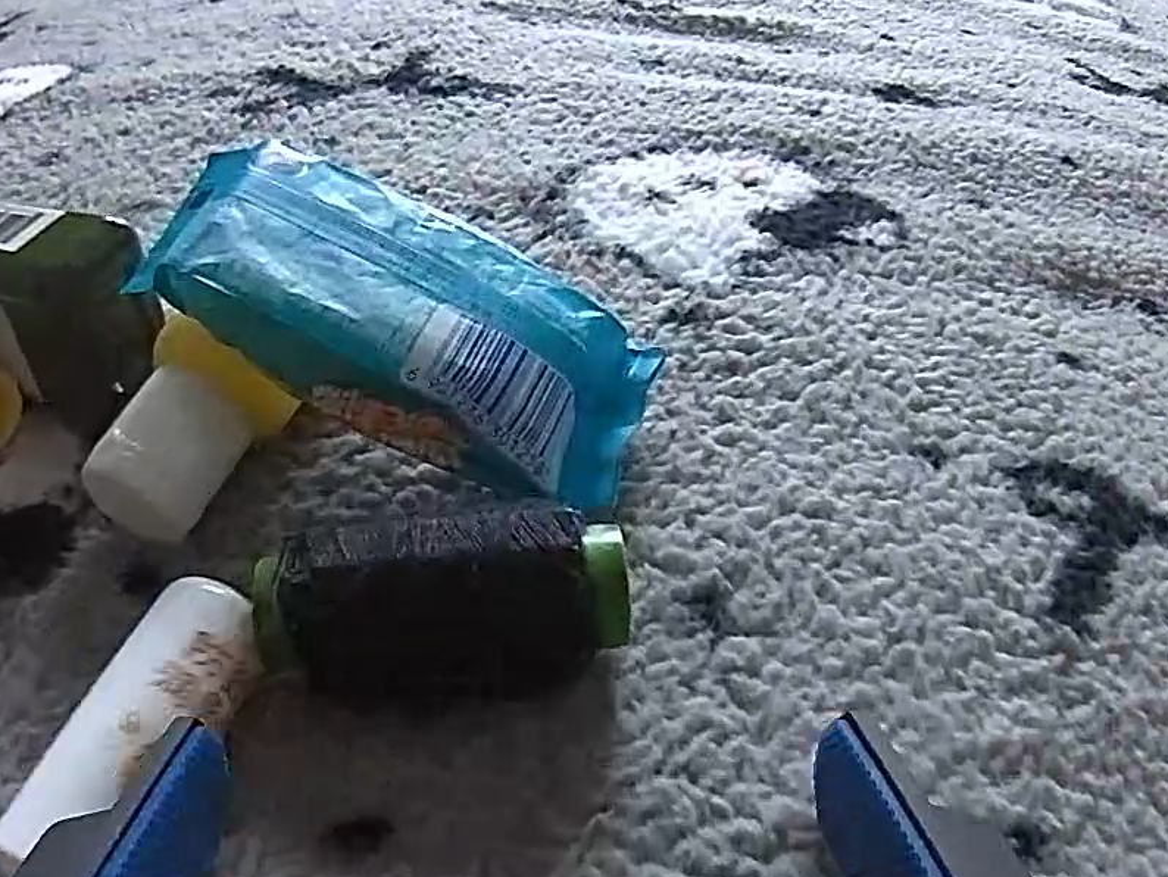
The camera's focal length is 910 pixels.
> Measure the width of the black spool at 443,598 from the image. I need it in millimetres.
28 millimetres.
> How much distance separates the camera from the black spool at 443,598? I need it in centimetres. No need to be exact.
12 centimetres.
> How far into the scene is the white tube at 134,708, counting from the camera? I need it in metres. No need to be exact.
0.12 metres.
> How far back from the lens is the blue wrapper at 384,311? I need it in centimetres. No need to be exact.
15 centimetres.
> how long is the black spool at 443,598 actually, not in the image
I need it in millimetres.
53 millimetres.
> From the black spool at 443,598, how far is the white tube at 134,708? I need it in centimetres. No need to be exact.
5 centimetres.
